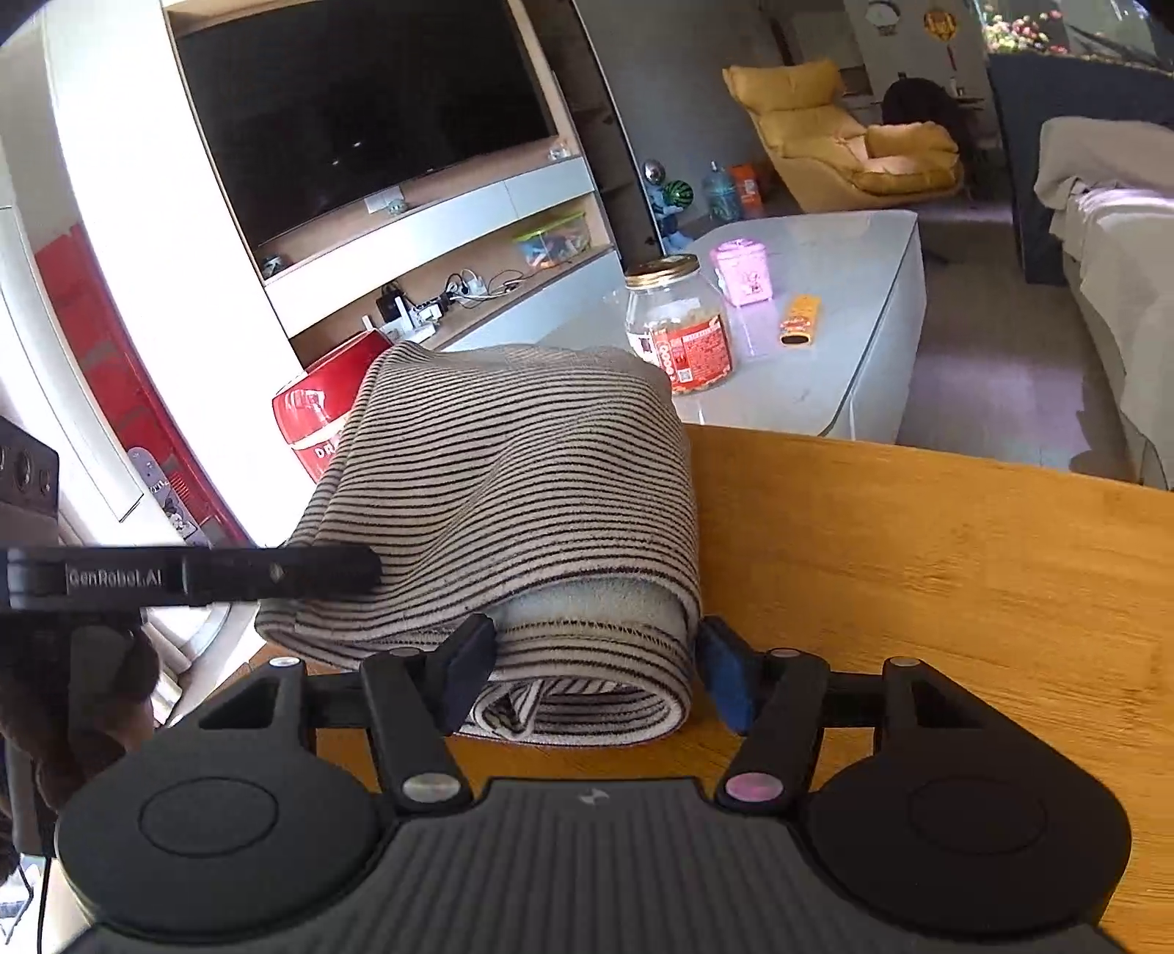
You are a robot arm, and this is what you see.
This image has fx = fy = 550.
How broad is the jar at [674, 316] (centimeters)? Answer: 11.2 cm.
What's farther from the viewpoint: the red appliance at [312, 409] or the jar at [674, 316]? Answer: The red appliance.
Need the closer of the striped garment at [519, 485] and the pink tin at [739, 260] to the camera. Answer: The striped garment.
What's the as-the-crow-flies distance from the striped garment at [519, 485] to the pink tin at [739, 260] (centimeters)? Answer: 71.9 cm.
